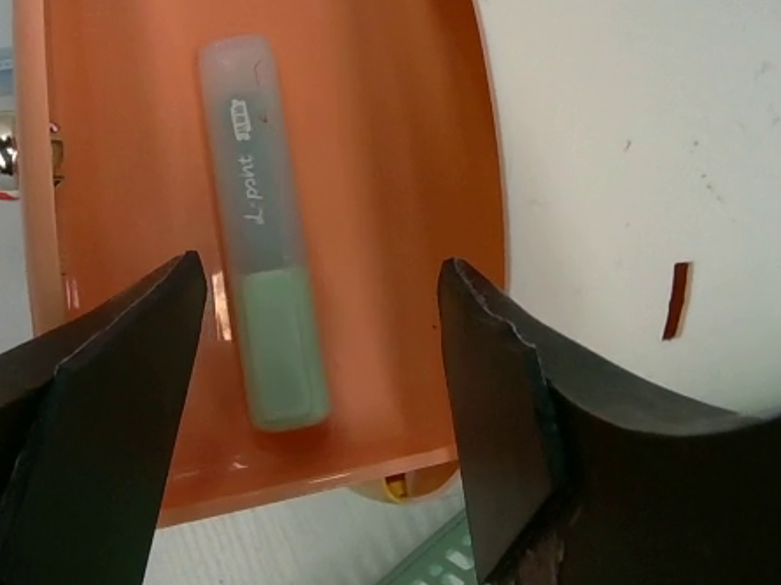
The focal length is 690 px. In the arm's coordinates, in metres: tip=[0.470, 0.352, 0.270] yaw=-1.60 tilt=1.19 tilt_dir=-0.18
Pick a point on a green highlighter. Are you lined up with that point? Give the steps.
Green highlighter: at (265, 242)
Spot straight below the gripper: (266, 297)
Error right in the image ≈ -0.001 m
Error up in the image ≈ 0.016 m
Image right, in the arm's axes = (cos(yaw), sin(yaw)) = (cos(-1.60), sin(-1.60)) = (-0.029, -1.000)
Image up, in the arm's axes = (-sin(yaw), cos(yaw)) = (1.000, -0.029)
Move = error right * image right + error up * image up = -0.001 * (-0.029, -1.000) + 0.016 * (1.000, -0.029) = (0.016, 0.001) m
Goal = tip + move = (0.470, 0.352) + (0.016, 0.001) = (0.486, 0.353) m
Distance to move = sqrt(0.016^2 + 0.001^2) = 0.016 m
Lined up (within 0.02 m)? 0.016 < 0.02, so yes
